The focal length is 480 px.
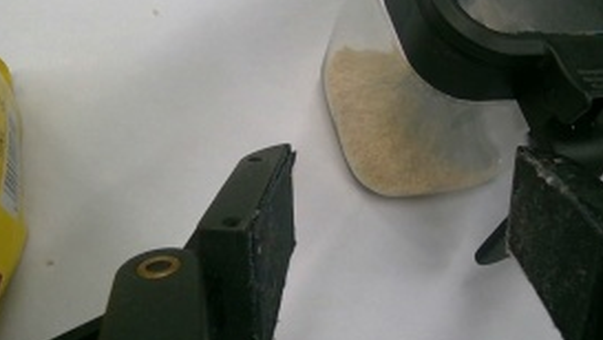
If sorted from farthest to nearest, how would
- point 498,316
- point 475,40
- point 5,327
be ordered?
point 498,316 > point 5,327 > point 475,40

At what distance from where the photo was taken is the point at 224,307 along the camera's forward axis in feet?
0.26

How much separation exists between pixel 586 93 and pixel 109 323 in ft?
0.35

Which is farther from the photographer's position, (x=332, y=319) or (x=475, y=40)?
(x=332, y=319)

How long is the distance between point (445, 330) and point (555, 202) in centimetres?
9.7

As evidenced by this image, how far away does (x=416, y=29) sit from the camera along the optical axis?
0.12 meters

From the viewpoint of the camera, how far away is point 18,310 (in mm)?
145

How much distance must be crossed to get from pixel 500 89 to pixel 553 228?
0.04m

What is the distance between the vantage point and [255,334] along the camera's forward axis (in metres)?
0.08

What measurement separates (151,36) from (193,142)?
0.05 meters

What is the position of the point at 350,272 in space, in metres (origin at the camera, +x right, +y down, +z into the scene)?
(0.017, 0.036, 0.168)

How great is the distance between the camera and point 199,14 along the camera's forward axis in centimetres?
21.1

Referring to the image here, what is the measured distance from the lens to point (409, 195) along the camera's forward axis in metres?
0.18

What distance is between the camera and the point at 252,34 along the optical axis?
0.21 m

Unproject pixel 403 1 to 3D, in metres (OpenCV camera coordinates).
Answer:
(0.027, -0.045, 0.127)

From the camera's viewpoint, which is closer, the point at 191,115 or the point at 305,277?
the point at 305,277

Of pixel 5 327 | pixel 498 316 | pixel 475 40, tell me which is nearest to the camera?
pixel 475 40

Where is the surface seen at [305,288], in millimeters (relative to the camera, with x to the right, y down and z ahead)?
(2, 40, 163)

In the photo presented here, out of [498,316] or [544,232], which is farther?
[498,316]

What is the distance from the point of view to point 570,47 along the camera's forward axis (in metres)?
0.12

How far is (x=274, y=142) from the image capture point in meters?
0.19

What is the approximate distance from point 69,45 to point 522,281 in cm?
19.6

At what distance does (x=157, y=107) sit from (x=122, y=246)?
0.179 ft
